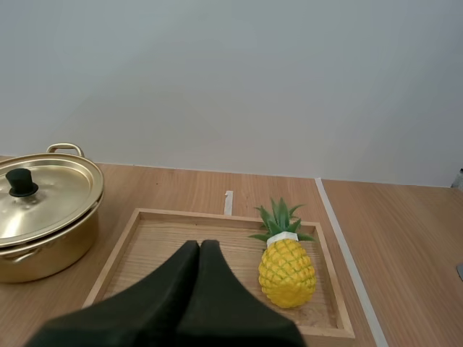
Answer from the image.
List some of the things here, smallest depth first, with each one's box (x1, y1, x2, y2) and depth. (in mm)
yellow toy pineapple: [250, 198, 316, 308], 267 mm
gold metal pot: [0, 143, 103, 283], 318 mm
wooden tray: [84, 209, 354, 346], 372 mm

